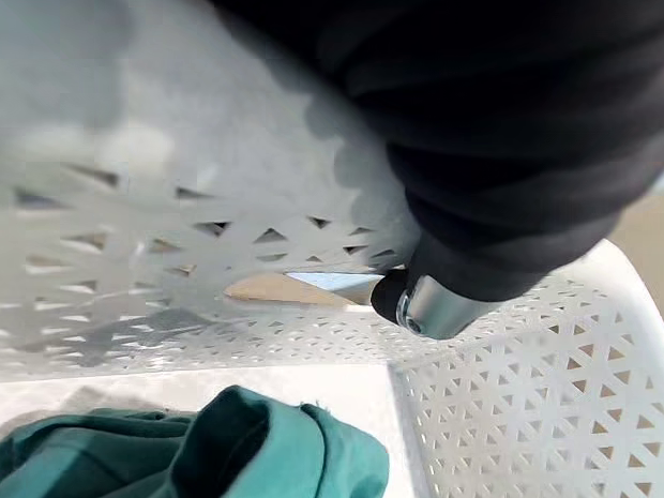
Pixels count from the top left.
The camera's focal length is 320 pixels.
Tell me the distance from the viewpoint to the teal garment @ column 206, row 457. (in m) 0.086 metres
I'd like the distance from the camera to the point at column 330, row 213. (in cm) 7.2 centimetres
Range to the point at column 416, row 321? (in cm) 9.4 centimetres
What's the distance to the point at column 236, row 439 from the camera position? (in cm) 8.9 centimetres
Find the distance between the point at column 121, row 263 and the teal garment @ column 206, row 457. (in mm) 56 millimetres
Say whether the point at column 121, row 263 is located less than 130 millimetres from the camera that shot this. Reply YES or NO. YES
